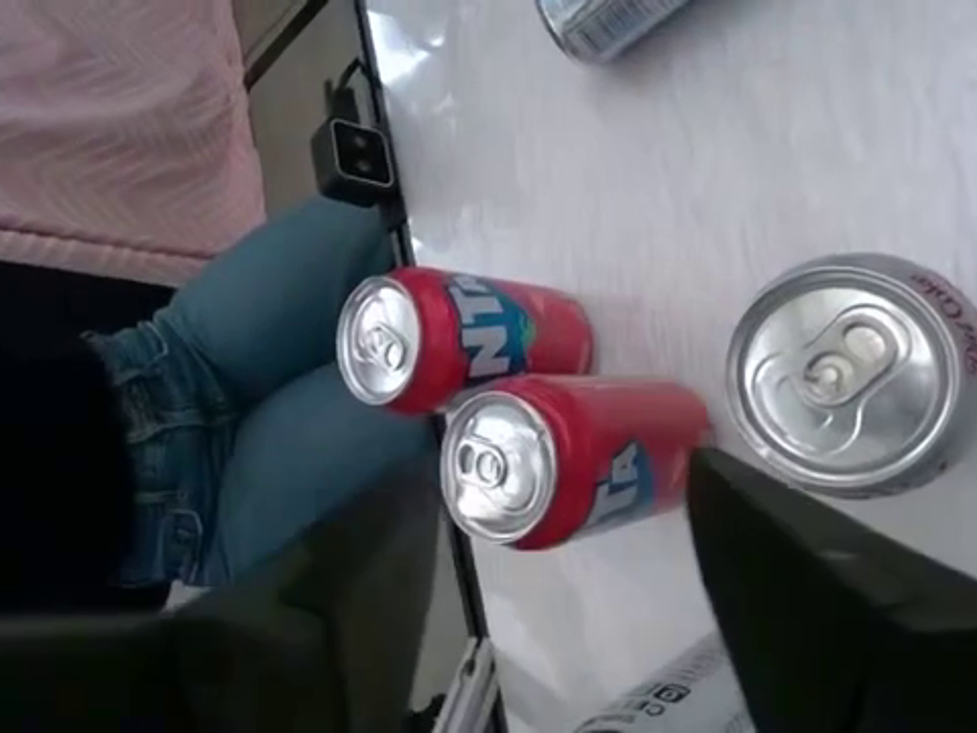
### Suppose the red can near (566, 446) and the silver can near (861, 345) trade spots. Would the red can near (566, 446) then be the one farther right in the image?
A. no
B. yes
B

### If the gripper moves right in the camera's view, relative to the silver can near (861, 345) is it heading toward it or away from it?
A. toward it
B. away from it
A

